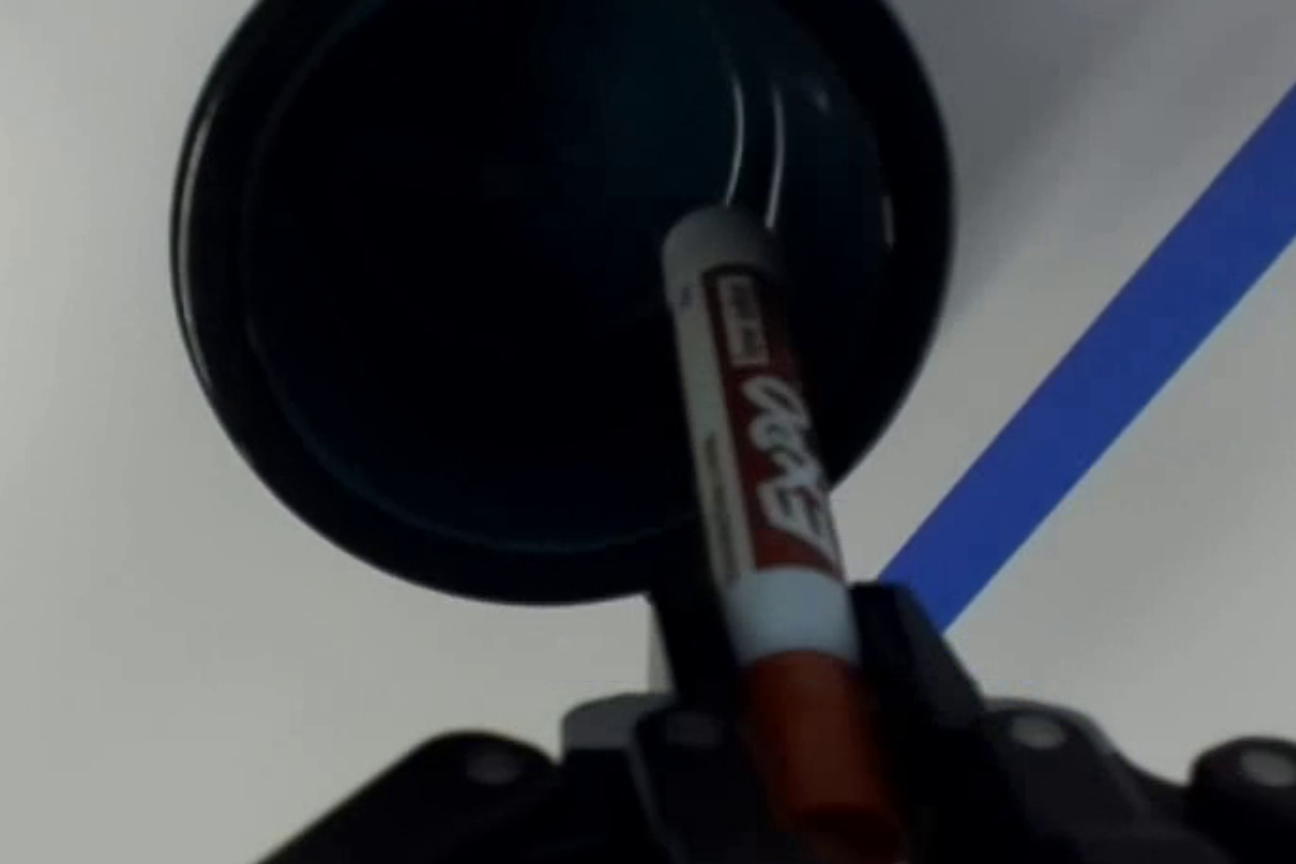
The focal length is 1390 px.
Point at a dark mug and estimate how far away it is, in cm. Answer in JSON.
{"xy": [496, 242], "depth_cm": 25.9}
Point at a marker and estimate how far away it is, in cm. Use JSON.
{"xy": [755, 430], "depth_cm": 18.5}
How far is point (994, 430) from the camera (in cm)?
30.4
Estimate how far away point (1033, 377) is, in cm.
29.9
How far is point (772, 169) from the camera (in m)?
0.24
